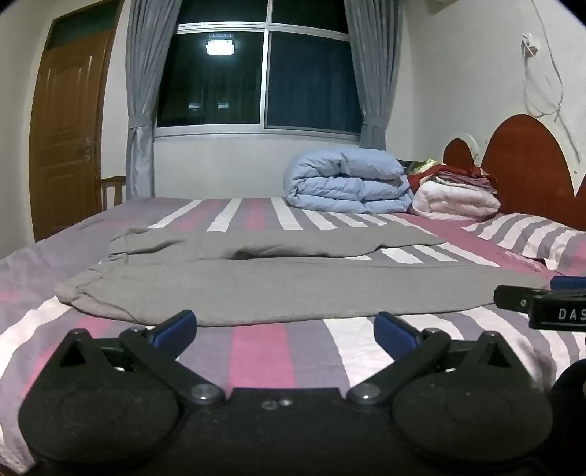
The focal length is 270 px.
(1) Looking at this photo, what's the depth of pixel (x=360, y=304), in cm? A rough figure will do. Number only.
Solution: 33
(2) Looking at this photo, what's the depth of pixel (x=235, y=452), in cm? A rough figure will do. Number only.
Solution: 4
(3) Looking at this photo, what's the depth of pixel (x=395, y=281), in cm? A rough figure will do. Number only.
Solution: 40
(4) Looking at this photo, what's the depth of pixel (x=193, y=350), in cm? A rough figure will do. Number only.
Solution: 23
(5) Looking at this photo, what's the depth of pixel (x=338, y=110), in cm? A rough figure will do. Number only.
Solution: 188
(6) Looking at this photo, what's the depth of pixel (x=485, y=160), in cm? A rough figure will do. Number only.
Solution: 114
